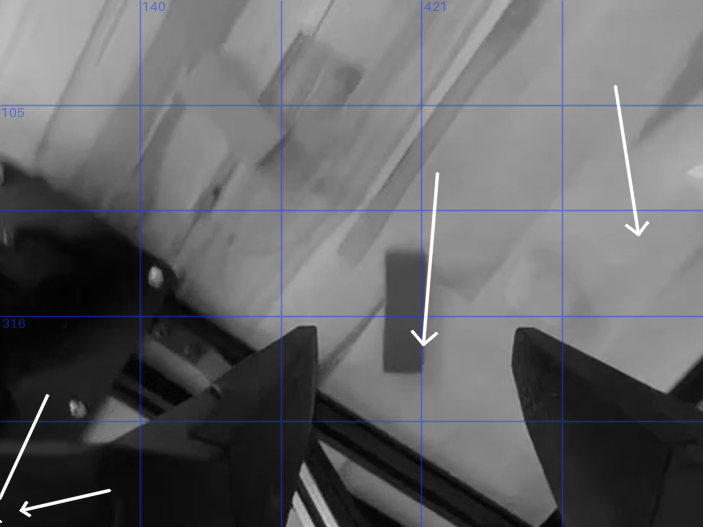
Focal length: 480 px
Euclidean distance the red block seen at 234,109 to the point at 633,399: 0.251 m
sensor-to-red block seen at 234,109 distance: 0.271 m
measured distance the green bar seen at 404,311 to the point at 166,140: 0.175 m
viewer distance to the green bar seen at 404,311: 0.297 m
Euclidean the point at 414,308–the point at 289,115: 0.137 m
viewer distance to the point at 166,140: 0.292 m
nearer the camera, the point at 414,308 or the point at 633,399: The point at 633,399
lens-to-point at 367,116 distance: 0.279 m
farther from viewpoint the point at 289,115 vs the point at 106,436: The point at 106,436
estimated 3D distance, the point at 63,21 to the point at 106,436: 0.261 m
